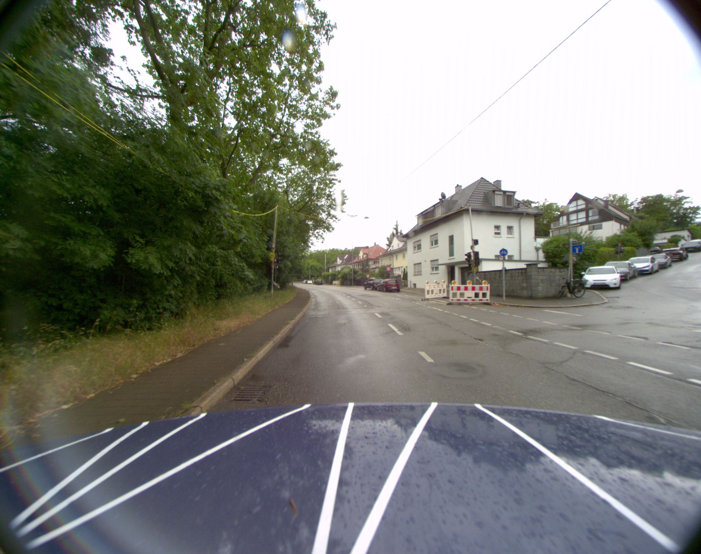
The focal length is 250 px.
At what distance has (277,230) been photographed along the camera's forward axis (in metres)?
15.8

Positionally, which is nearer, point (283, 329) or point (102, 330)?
point (102, 330)

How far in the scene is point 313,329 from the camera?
841 centimetres

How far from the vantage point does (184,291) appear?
776 cm

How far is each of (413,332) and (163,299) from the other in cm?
690

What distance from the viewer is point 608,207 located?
52263 mm

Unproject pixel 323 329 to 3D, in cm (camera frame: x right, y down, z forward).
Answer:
(-98, 168, 834)

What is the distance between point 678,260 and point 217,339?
49515 mm

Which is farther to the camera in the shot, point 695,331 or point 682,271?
point 682,271

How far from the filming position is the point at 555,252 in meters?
19.8

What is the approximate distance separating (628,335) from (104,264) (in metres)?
11.7

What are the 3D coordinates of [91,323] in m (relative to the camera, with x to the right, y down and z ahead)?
(-5.11, 0.86, 4.83)

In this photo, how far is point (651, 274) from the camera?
856 inches

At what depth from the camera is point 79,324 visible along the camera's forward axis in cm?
512

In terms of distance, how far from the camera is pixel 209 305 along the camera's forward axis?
864 cm

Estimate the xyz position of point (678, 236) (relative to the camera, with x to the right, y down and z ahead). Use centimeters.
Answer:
(6707, -886, 5062)

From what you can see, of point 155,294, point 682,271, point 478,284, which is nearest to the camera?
point 155,294

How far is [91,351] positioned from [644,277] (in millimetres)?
33111

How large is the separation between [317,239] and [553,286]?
23.1m

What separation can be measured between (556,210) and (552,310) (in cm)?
7714

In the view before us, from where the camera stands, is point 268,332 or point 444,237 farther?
point 444,237

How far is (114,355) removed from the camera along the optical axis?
431cm

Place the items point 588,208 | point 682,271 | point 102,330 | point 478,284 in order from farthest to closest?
point 588,208 > point 682,271 > point 478,284 > point 102,330
